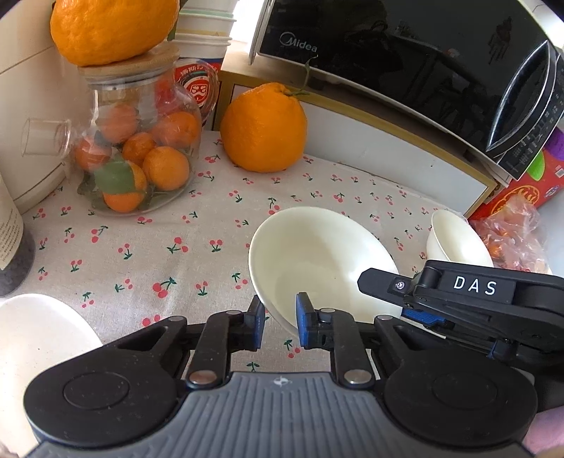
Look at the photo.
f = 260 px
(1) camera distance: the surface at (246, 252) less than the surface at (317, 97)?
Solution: yep
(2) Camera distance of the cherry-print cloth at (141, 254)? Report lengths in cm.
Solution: about 18.3 cm
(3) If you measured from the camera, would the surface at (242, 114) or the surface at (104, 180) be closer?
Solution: the surface at (104, 180)
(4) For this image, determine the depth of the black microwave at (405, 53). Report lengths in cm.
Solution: about 20.9 cm
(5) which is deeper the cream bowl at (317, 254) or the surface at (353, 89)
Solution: the surface at (353, 89)
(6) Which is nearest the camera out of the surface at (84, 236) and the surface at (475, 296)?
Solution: the surface at (475, 296)
